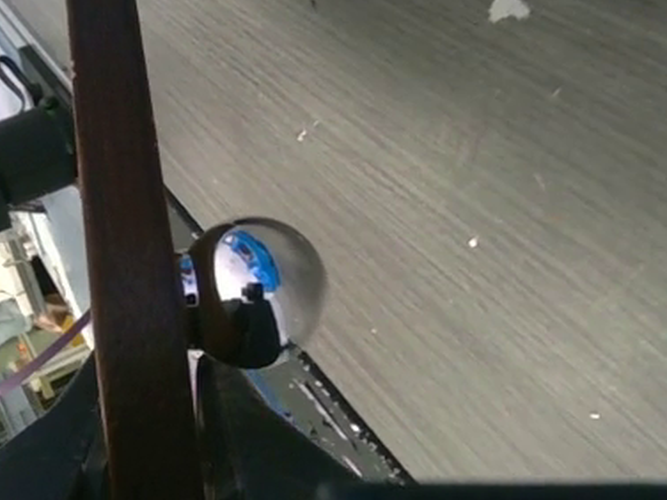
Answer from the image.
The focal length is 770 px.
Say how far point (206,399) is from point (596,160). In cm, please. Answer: roughly 9.2 cm
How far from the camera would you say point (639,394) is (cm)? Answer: The camera is 17.6 cm from point (639,394).
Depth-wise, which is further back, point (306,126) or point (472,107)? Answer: Point (306,126) is more distant.
